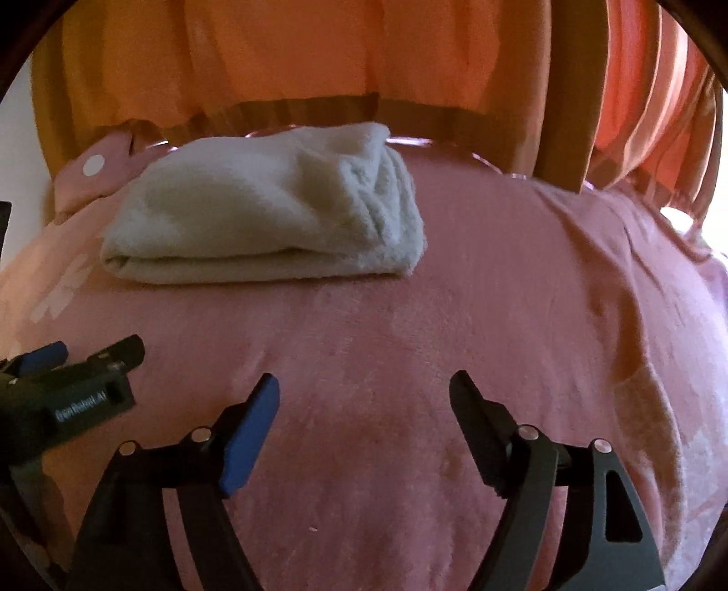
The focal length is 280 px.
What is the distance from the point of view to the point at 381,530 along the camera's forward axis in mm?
101

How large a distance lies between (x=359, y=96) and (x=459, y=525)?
52.9cm

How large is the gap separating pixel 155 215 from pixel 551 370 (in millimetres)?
294

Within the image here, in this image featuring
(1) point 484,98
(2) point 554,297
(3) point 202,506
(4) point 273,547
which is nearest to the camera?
(3) point 202,506

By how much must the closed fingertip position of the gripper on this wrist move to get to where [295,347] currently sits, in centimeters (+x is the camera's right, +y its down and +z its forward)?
(-4.0, -1.5, 3.4)

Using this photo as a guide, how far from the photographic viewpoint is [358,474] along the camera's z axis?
119 mm

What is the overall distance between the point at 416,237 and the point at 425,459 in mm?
144

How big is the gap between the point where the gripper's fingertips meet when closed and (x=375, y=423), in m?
0.023

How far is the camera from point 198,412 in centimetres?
13.2

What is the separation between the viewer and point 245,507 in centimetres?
10.4

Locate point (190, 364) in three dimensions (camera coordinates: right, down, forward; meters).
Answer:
(-0.105, 0.033, 0.151)

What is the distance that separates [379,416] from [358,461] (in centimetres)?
2.6

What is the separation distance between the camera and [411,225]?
195 millimetres

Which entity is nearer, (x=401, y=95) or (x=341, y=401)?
(x=341, y=401)

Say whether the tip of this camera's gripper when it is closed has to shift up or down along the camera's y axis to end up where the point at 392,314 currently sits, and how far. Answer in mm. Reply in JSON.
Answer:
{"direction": "up", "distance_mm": 34}

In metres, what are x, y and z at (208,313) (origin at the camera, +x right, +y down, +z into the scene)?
(-0.105, 0.002, 0.176)

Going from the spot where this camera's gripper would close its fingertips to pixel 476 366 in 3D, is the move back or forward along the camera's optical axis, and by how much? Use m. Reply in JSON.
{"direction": "forward", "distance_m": 0.028}

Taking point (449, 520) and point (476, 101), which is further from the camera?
point (476, 101)

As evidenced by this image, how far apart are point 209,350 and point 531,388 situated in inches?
7.91

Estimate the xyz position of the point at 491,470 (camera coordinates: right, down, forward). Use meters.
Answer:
(0.040, 0.049, 0.070)

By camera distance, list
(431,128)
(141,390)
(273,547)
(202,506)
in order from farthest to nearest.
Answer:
(431,128), (141,390), (273,547), (202,506)

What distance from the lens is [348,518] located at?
10.5 cm

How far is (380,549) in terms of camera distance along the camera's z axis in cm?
9.6

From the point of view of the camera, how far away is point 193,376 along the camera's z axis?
0.146 m

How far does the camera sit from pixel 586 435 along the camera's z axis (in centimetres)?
12.3

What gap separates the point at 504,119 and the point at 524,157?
0.066m

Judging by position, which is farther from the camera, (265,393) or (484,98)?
(484,98)
